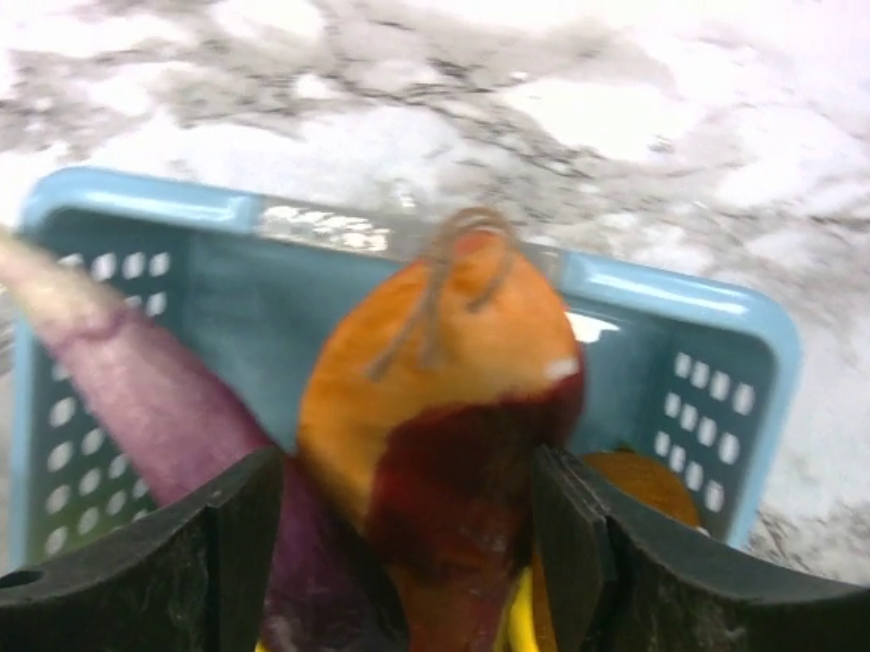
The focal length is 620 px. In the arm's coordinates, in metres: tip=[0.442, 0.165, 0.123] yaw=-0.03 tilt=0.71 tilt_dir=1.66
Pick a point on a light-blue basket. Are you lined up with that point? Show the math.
Light-blue basket: pixel (251, 276)
Where the gripper would land if it went straight down: (413, 440)
Gap right in the image ≈ -0.074 m
Gap up in the image ≈ 0.042 m
Image right, in the arm's axes = (cos(yaw), sin(yaw)) = (cos(-0.03), sin(-0.03)) = (1.000, -0.030)
Image up, in the arm's axes = (-sin(yaw), cos(yaw)) = (0.030, 1.000)
Move = gap right × image right + gap up × image up = -0.074 × (1.000, -0.030) + 0.042 × (0.030, 1.000) = (-0.073, 0.044) m
New position = tip + move = (0.442, 0.165) + (-0.073, 0.044) = (0.369, 0.209) m
Length of the move = √((-0.073)² + 0.044²) = 0.085 m
Lined up (within 0.02 m)? 0.085 ≥ 0.02, so no
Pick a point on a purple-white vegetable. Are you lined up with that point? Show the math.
Purple-white vegetable: pixel (331, 621)
Where the gripper would land if it went straight down: (413, 440)
Gap right in the image ≈ -0.022 m
Gap up in the image ≈ -0.052 m
Image right, in the arm's axes = (cos(yaw), sin(yaw)) = (cos(-0.03), sin(-0.03)) = (1.000, -0.030)
Image up, in the arm's axes = (-sin(yaw), cos(yaw)) = (0.030, 1.000)
Move = gap right × image right + gap up × image up = -0.022 × (1.000, -0.030) + (-0.052) × (0.030, 1.000) = (-0.024, -0.051) m
New position = tip + move = (0.442, 0.165) + (-0.024, -0.051) = (0.418, 0.114) m
Length of the move = √((-0.024)² + (-0.051)²) = 0.056 m
Lined up (within 0.02 m)? 0.056 ≥ 0.02, so no
